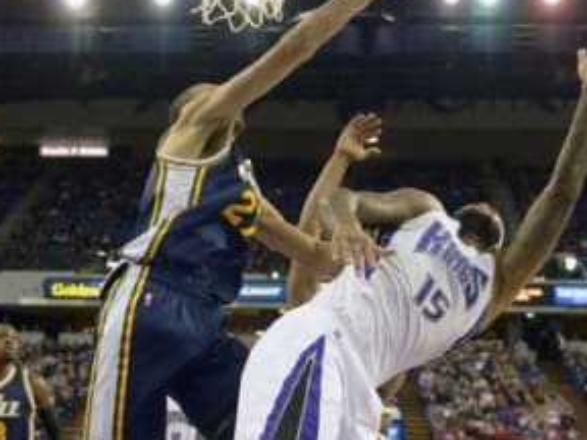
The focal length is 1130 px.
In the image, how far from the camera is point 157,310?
3.87 metres

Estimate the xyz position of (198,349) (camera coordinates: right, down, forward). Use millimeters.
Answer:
(-330, 451, 3908)

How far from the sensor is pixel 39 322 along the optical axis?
33528 mm

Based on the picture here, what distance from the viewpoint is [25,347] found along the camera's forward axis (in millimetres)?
29164

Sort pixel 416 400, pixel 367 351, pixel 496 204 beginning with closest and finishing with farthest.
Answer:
pixel 367 351
pixel 416 400
pixel 496 204

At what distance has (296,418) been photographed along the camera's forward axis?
10.7 feet

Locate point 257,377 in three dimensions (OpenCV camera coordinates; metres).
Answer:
(-0.11, 0.48, 3.39)

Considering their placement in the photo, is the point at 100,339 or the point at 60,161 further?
the point at 60,161

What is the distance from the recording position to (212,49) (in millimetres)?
28578

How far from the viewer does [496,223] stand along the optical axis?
3796mm

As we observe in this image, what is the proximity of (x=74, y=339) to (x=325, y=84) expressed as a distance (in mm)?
9763

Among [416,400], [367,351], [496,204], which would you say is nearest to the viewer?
[367,351]

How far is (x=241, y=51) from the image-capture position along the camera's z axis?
94.9 feet

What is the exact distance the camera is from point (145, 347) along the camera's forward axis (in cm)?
384

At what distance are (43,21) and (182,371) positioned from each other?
85.0ft

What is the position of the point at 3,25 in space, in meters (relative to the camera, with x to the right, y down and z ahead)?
(-7.42, -4.97, 28.74)

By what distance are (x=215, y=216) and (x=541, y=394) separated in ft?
80.3

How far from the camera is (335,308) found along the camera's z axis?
11.9 feet

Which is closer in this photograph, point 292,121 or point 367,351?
point 367,351

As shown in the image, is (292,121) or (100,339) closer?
(100,339)

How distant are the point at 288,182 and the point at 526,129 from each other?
755 cm

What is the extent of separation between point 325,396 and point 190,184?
102 cm

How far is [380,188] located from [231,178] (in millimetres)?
30982
